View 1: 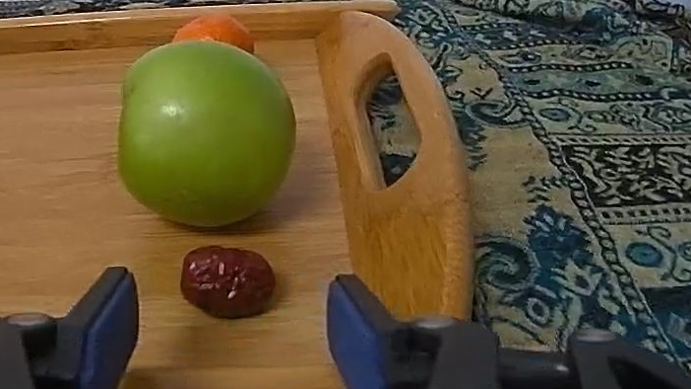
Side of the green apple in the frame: left.
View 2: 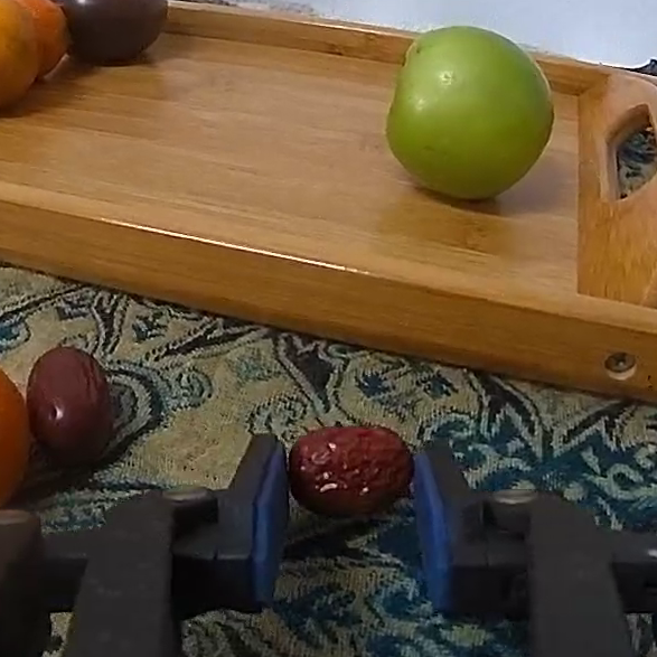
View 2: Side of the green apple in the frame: right.
